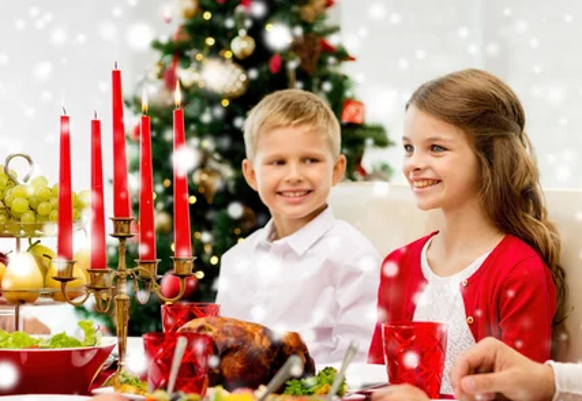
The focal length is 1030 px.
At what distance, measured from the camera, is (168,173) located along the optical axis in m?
4.32

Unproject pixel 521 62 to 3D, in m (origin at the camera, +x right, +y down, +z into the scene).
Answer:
(1.08, -0.65, 4.78)

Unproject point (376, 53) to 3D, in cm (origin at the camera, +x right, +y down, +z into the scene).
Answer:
(44, -75, 530)

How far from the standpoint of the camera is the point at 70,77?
4.60 metres

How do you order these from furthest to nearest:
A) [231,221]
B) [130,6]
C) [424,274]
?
[130,6], [231,221], [424,274]

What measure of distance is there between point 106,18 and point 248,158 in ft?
6.20

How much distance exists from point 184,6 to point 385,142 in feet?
3.30

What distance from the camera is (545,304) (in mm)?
2208

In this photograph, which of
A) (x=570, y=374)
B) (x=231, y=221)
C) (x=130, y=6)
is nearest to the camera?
(x=570, y=374)

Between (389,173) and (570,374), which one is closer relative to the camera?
(570,374)

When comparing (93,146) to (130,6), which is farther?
(130,6)

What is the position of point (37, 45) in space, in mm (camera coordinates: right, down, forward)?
(-1097, -670, 4503)

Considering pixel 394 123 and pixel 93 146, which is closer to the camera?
pixel 93 146

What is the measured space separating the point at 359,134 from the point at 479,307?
6.60ft

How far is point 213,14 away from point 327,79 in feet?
1.78

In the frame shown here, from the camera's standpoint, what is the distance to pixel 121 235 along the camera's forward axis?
1.67m

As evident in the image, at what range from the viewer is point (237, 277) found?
3146 millimetres

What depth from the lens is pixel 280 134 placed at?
294 cm

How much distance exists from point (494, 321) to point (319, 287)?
28.7 inches

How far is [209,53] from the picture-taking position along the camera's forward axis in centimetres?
421

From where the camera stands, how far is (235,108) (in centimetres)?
417

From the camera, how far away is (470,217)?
97.2 inches

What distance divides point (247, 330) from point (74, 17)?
11.1 feet
